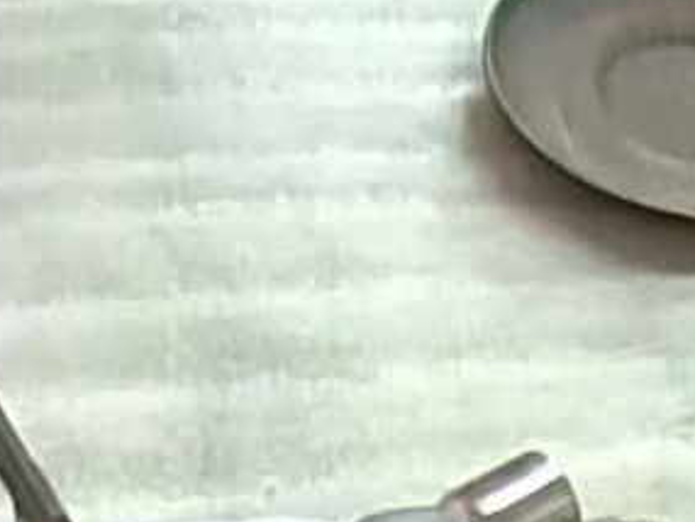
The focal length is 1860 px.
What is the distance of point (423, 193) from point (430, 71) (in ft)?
0.164

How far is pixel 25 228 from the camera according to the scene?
1.532 ft

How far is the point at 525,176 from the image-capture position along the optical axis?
0.499 meters

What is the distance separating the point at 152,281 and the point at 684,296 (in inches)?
5.31

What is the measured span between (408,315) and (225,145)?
76mm

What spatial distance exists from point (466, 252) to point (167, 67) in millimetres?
103

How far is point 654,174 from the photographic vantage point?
1.639ft

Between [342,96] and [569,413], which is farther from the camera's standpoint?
[342,96]

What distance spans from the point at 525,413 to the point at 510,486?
0.113 metres

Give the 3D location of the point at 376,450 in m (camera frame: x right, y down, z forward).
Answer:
(0.007, 0.044, 0.427)

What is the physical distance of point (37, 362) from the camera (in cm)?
43.7

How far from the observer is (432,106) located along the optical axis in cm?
51.4

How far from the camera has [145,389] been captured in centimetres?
43.6

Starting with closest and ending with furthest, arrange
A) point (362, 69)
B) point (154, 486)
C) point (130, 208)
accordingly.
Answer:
1. point (154, 486)
2. point (130, 208)
3. point (362, 69)

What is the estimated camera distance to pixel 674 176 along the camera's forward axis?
50.0 cm

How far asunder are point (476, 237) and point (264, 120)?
6.9 cm

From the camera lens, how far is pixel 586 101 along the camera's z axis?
515mm

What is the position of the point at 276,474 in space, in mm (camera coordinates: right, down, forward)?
(-16, 48, 420)

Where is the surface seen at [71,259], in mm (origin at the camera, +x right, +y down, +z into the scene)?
(-69, 0, 461)

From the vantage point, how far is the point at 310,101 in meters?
0.510

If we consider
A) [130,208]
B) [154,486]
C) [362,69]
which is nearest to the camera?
[154,486]

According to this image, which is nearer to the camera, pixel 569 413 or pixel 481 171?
pixel 569 413

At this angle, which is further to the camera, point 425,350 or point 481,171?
point 481,171
